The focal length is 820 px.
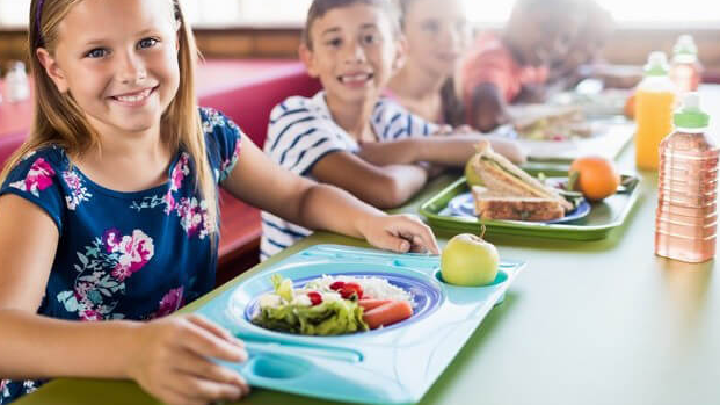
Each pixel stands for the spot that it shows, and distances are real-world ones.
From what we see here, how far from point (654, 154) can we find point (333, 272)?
0.89 meters

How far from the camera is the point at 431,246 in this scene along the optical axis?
1117 millimetres

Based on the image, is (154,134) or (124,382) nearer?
(124,382)

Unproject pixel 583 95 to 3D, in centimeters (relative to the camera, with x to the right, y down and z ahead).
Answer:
(68, -32, 246)

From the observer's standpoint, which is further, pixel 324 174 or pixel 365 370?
pixel 324 174

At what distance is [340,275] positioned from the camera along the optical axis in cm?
102

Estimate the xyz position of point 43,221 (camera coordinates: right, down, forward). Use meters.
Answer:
(-0.38, 0.02, 0.98)

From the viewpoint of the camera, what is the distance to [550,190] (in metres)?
1.32

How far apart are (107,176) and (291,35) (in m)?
3.47

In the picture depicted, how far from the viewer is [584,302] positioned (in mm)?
949

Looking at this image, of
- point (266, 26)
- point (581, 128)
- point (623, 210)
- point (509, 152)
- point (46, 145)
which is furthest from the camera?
point (266, 26)

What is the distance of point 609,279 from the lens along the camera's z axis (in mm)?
1027

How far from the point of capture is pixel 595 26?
131 inches

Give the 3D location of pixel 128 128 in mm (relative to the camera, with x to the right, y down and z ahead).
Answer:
(-307, -98, 1082)

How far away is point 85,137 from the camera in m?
1.12

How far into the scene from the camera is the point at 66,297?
1111 millimetres

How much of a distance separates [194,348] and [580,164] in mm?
887

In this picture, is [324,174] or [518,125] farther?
[518,125]

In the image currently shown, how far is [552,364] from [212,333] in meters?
0.32

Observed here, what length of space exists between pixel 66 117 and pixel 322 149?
0.52 m

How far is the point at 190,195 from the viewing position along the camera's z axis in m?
1.24

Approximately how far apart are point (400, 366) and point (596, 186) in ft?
2.47

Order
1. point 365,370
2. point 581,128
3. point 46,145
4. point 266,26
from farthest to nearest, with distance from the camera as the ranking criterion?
1. point 266,26
2. point 581,128
3. point 46,145
4. point 365,370
